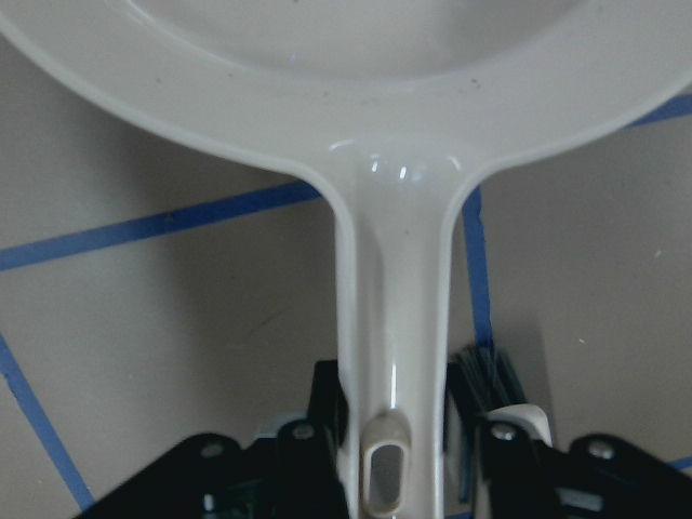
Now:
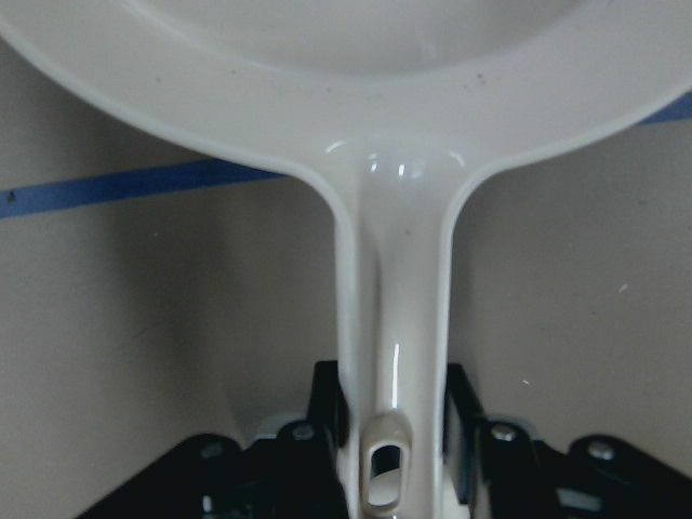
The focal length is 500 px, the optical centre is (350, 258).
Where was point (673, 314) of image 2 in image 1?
out of view
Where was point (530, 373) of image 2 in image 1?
[585, 331]
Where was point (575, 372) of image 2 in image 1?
[622, 328]
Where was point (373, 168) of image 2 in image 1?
moved
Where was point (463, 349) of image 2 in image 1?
[529, 315]
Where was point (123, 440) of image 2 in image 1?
[257, 412]
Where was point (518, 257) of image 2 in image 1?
[570, 235]
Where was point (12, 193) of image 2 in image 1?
[177, 214]
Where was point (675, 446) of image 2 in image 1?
out of view
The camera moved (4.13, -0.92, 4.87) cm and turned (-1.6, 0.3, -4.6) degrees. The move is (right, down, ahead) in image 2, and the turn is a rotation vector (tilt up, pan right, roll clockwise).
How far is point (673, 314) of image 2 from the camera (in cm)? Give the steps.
Same point in image 1: out of view, so can't triangulate
Depth: about 21.7 cm
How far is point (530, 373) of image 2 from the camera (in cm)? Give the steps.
Same point in image 1: (585, 331)
Lens distortion: small
Corrected for the turn = (585, 331) rotated by (1.6, -0.3, 4.6) degrees = (575, 335)
Disparity in x = 575 - 530 = 45 px
Pixels from centre = 575 - 350 = 225 px
Depth = (focal length * move right - pixels from centre * move ahead) / disparity = (500 * 4.13 - 225 * 4.87) / 45 = (2065 - 1095.75) / 45 = 969.25 / 45 = 21.5 cm
